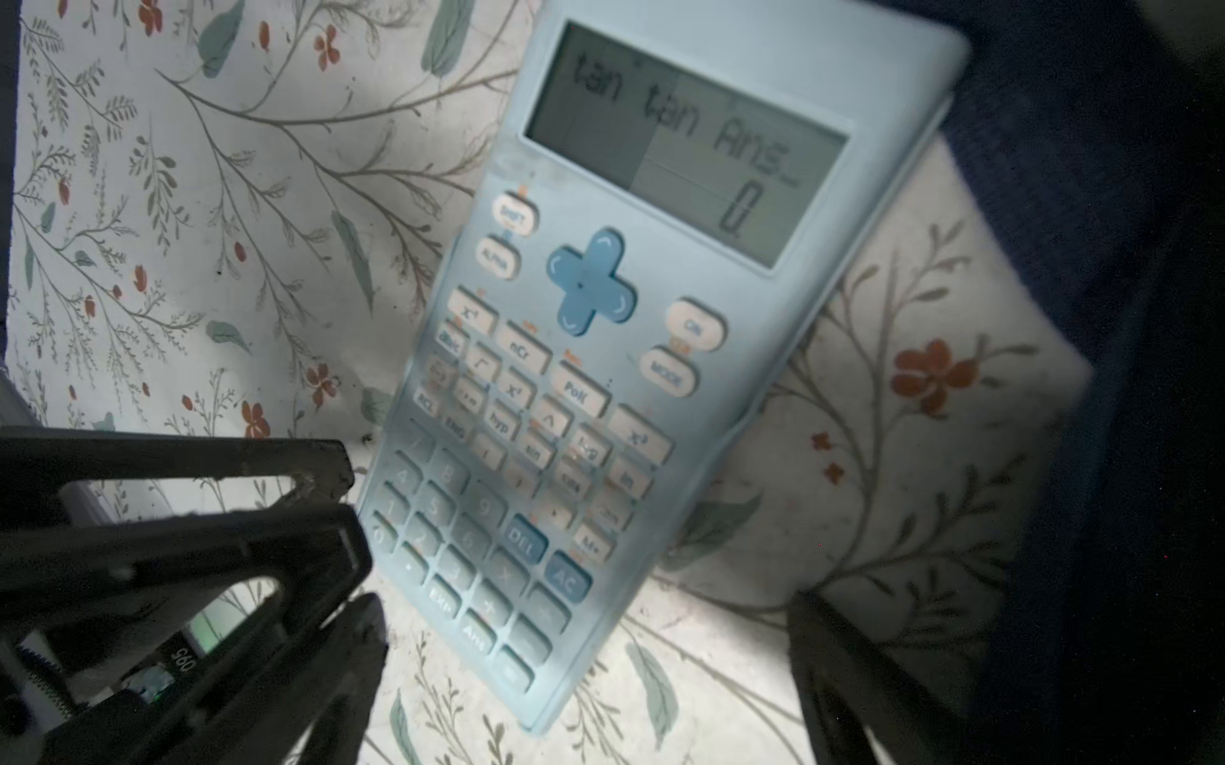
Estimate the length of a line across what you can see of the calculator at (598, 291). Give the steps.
Physical size ~ 7.5 cm
Endpoints: (471, 212), (764, 395)
Size in the image = sqrt((764 - 471)**2 + (395 - 212)**2) = 345 px
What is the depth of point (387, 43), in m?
0.127
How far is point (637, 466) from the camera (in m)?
0.090
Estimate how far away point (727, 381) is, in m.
0.082
